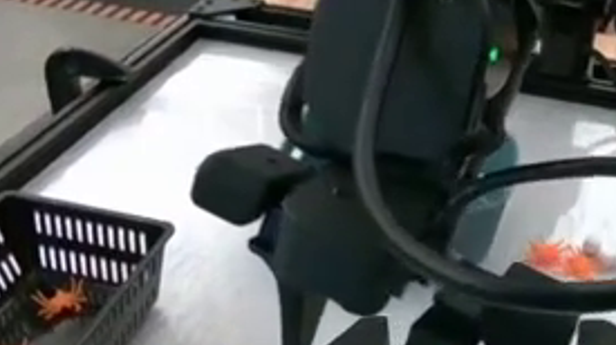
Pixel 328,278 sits 27 cm from the camera.
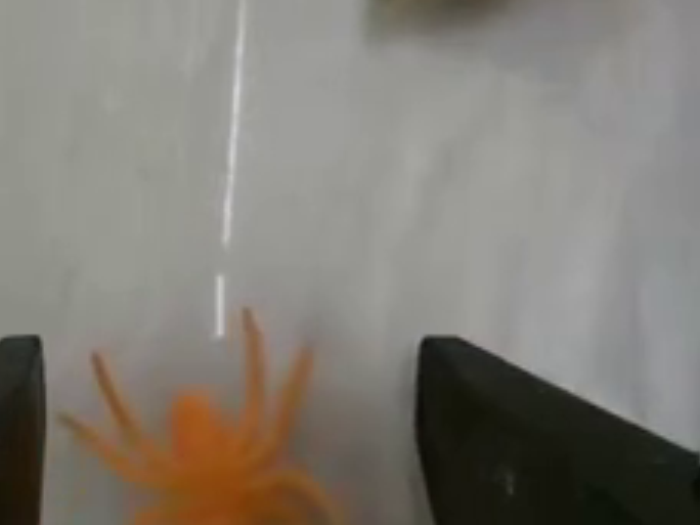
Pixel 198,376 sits 11 cm from the camera.
